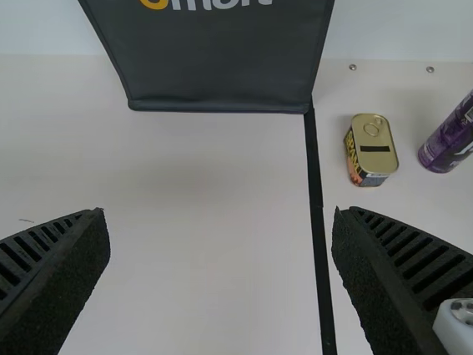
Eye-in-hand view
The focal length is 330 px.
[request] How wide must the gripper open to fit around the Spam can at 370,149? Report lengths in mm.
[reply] Maybe 65 mm.
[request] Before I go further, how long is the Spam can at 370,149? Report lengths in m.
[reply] It's 0.111 m long.
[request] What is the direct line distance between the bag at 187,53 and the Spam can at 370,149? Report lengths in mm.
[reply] approx 289 mm
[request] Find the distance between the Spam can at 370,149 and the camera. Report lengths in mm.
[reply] About 464 mm from the camera.
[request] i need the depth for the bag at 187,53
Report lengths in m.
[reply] Roughly 0.448 m from the viewpoint.
